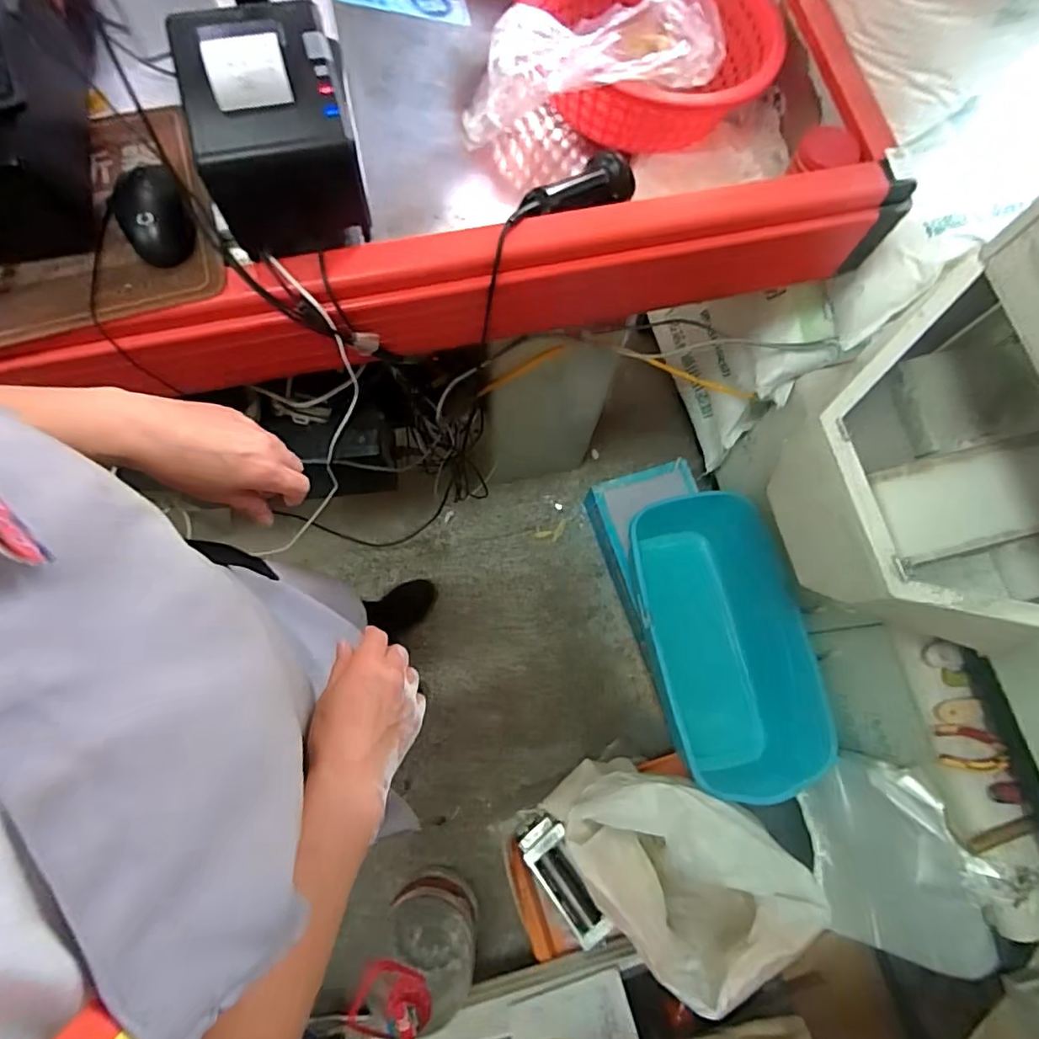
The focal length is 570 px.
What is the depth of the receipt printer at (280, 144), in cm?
50.1
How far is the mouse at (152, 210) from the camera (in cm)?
53.9
